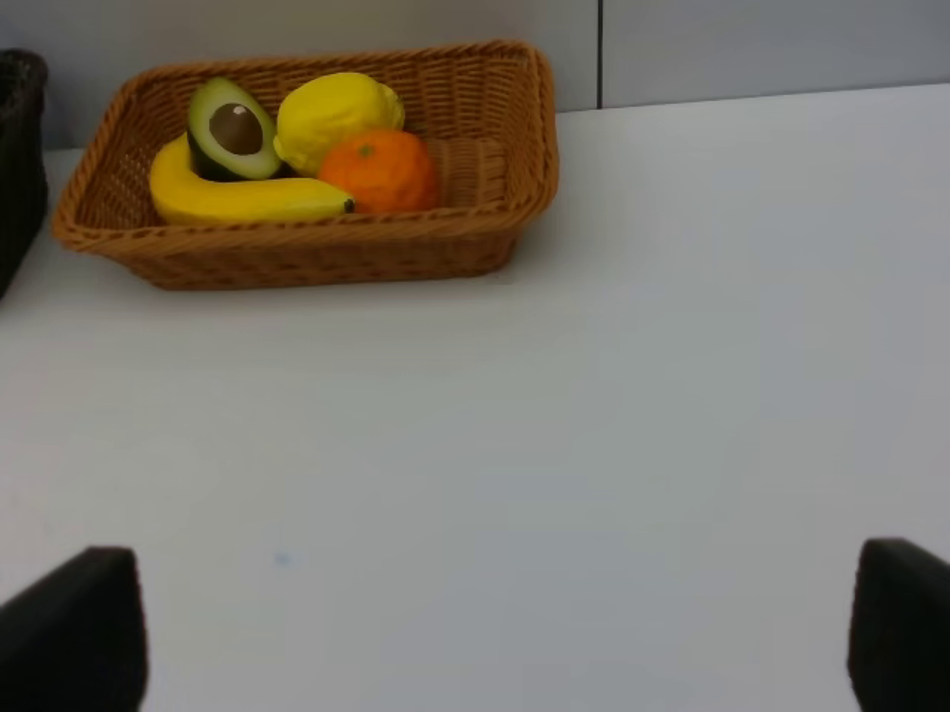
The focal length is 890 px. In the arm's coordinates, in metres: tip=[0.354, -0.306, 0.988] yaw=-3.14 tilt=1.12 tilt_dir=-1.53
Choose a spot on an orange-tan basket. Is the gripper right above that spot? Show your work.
Orange-tan basket: at (312, 254)
Spot straight below the gripper: below the image
Gap right in the image ≈ -0.116 m
Gap up in the image ≈ 0.342 m
Image right, in the arm's axes = (cos(yaw), sin(yaw)) = (cos(-3.14), sin(-3.14)) = (-1.000, -0.002)
Image up, in the arm's axes = (-sin(yaw), cos(yaw)) = (0.002, -1.000)
Move = gap right × image right + gap up × image up = -0.116 × (-1.000, -0.002) + 0.342 × (0.002, -1.000) = (0.117, -0.342) m
New position = tip + move = (0.354, -0.306) + (0.117, -0.342) = (0.471, -0.648) m
Distance to move = √(0.117² + (-0.342)²) = 0.361 m
Lined up (within 0.02 m)? 0.361 ≥ 0.02, so no
